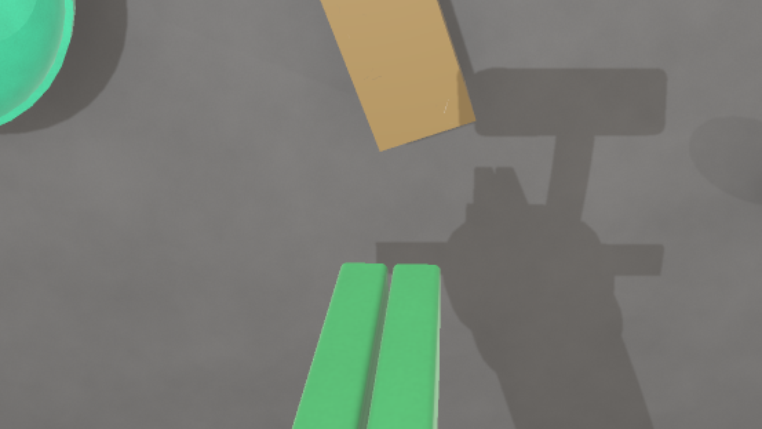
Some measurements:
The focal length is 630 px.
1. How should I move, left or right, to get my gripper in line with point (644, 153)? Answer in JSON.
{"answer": "right"}
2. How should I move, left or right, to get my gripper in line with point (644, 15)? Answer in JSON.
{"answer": "right"}
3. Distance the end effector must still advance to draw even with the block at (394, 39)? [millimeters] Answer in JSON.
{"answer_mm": 142}
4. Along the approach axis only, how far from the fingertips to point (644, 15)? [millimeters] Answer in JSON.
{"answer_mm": 203}
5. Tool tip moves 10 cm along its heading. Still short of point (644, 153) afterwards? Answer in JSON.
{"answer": true}
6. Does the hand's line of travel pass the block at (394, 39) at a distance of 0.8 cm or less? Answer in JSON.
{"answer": false}
